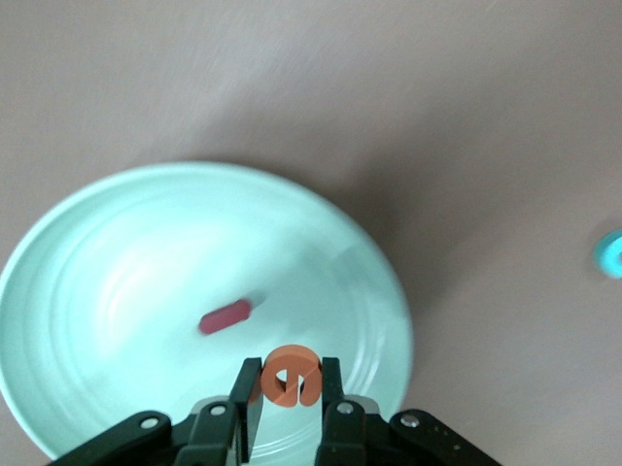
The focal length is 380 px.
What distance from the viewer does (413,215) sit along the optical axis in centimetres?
19.3

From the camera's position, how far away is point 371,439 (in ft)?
0.356

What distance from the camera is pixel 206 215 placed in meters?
0.176

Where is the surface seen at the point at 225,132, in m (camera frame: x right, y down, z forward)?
(-0.041, -0.049, 0.175)

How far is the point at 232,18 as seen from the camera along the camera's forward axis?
0.531 ft

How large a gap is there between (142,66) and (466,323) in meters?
0.211

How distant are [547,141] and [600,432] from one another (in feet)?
0.644

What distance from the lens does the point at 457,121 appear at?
0.594ft

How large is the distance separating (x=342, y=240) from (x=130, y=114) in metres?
0.112

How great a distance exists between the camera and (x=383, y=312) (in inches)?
7.24

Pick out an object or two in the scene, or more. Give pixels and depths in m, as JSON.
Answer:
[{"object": "green plate", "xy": [118, 244], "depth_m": 0.179}]

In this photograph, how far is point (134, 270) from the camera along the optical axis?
185mm

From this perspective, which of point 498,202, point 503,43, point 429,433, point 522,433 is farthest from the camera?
point 522,433

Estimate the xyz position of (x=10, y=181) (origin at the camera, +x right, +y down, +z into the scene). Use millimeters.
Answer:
(-143, -26, 175)

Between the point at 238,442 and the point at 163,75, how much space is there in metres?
0.152

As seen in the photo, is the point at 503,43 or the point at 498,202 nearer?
the point at 503,43

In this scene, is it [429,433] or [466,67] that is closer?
[429,433]

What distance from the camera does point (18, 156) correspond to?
0.566ft
